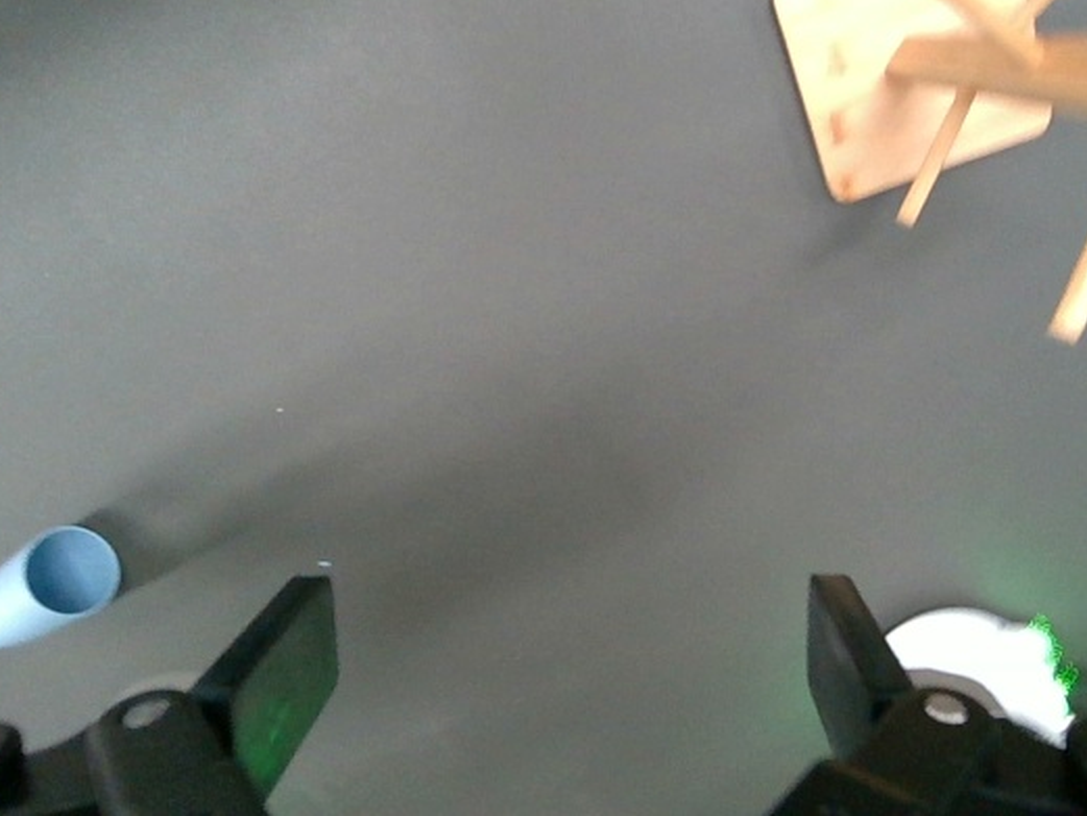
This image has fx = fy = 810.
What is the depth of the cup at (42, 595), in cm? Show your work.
True size ~ 7.1 cm
Opposite edges: (23, 550), (56, 628)
Size in pixels = sqrt((56 - 23)**2 + (628 - 550)**2) = 85 px
Distance = focal length * true size / size in pixels = 810 * 7.1 / 85 = 67.7 cm
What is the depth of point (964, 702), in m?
0.105
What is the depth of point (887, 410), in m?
0.651
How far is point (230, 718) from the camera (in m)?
0.113
